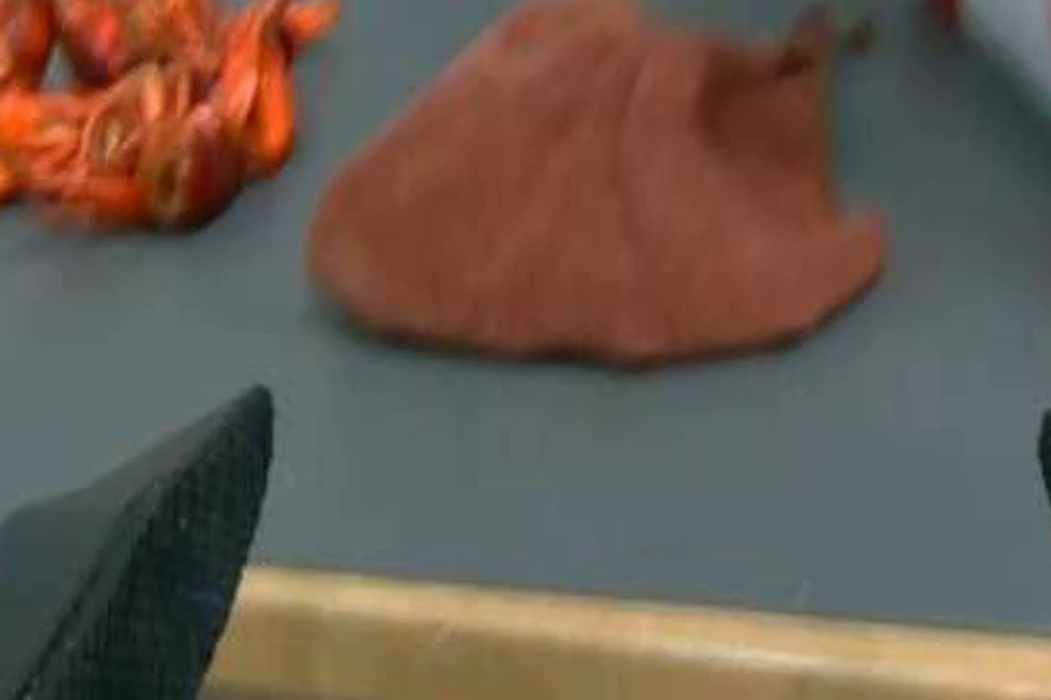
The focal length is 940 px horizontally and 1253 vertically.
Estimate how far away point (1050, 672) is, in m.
0.176
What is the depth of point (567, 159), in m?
0.260
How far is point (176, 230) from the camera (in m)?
0.324
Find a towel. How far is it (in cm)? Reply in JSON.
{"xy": [600, 189], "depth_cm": 25.5}
